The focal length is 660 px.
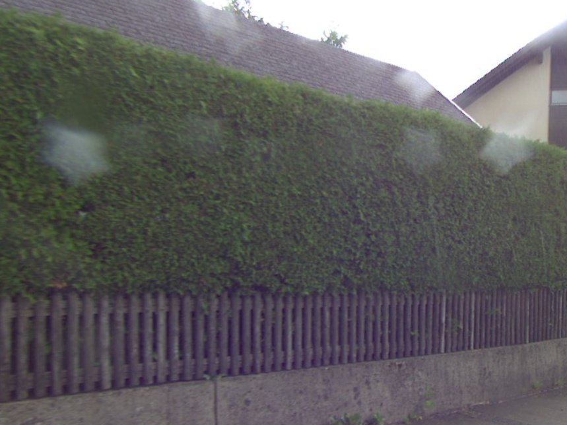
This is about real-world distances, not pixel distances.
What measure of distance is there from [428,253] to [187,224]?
7.49 ft

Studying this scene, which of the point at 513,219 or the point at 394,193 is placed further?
the point at 513,219

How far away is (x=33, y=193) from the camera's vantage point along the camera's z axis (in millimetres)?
3837

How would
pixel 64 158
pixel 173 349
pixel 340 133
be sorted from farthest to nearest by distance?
1. pixel 340 133
2. pixel 173 349
3. pixel 64 158

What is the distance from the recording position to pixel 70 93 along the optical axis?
157 inches

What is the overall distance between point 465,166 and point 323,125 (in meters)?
1.65

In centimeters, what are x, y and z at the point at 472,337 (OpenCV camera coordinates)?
(180, 114, 601)

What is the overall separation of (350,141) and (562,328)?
12.2 feet

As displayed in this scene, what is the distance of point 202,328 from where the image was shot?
446 centimetres

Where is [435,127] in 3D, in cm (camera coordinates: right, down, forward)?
(137, -74, 582)

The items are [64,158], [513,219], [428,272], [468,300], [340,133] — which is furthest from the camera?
[513,219]

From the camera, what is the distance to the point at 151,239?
13.7 feet

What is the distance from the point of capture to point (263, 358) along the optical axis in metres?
4.71

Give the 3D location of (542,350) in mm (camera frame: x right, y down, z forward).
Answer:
(2801, 1422, 6711)

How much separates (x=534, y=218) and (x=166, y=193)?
13.5ft

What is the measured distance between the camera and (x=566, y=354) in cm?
703

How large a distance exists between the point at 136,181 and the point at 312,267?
1.45 m

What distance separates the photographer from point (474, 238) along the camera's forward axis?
19.6 ft

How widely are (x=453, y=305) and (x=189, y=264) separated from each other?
269 centimetres

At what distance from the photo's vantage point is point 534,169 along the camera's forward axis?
22.0 feet

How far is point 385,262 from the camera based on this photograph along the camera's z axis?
17.5ft

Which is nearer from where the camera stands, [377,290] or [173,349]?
[173,349]
